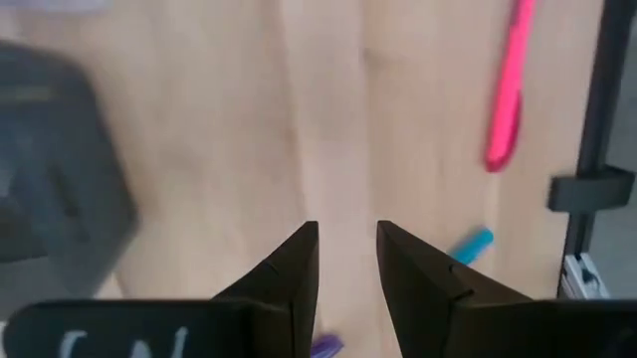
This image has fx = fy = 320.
Q: To blur out the blue marker at pixel x=465, y=253 for privacy, which half of the image can stay sharp, left or right?
A: left
Q: If pixels are streamed from the bottom row upward, does the blue marker at pixel x=465, y=253 arrive after the pink marker at pixel x=508, y=110?
A: no
Q: Of the left or right border of the picture, which does the blue marker at pixel x=465, y=253 sit away from?
A: left
Q: Is the pixel column number of the pink marker at pixel x=508, y=110 lower than that of the image's centre column?
A: no
